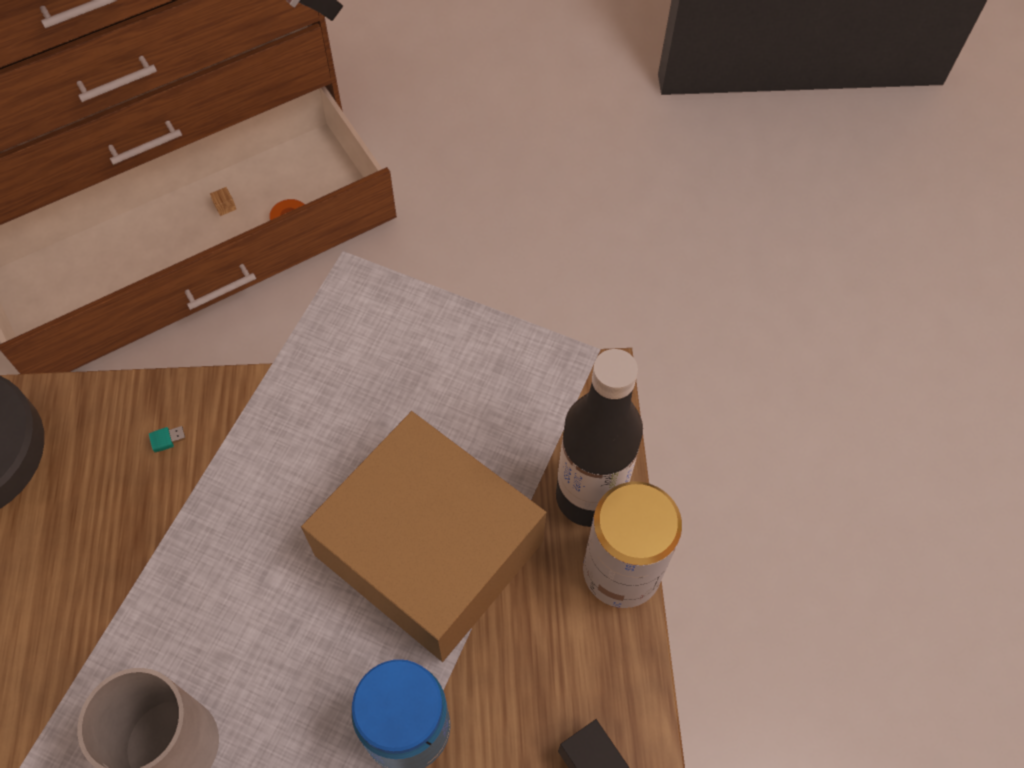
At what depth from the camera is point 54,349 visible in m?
1.720

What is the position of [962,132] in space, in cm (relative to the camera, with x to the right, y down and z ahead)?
(88.6, -49.4, 207.0)

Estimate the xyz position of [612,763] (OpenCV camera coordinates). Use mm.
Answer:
(75, 282, 782)

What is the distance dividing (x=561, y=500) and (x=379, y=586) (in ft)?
0.586

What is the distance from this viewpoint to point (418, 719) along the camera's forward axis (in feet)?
2.425

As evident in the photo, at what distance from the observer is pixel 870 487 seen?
5.631 feet

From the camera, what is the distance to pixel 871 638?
1.601 m

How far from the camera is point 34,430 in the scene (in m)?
0.915

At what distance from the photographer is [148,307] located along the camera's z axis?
1764 mm

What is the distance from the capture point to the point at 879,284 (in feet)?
6.237

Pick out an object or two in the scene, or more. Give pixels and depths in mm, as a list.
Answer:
- jar [401,715]: 740 mm
- plug [166,438]: 933 mm

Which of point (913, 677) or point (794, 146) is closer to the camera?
point (913, 677)

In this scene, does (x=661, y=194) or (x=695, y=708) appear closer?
(x=695, y=708)

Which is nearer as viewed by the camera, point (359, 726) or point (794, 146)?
point (359, 726)

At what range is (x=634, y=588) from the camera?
0.822 metres

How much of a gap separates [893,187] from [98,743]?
5.693 ft

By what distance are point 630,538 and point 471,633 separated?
0.574ft

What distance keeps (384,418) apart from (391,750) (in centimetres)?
31.7
